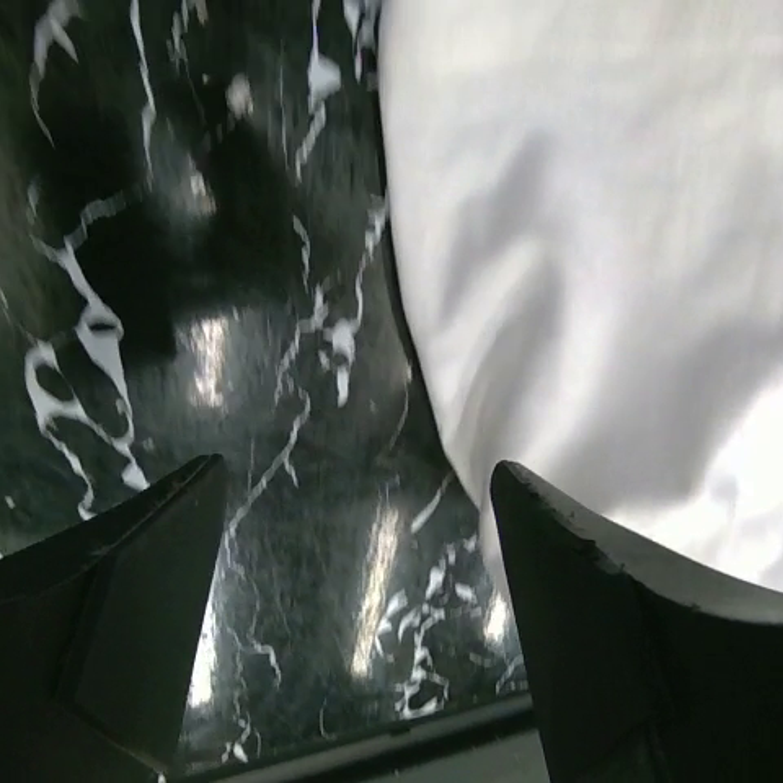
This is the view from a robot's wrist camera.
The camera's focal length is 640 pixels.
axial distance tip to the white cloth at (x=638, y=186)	7 cm
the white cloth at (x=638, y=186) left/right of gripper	right
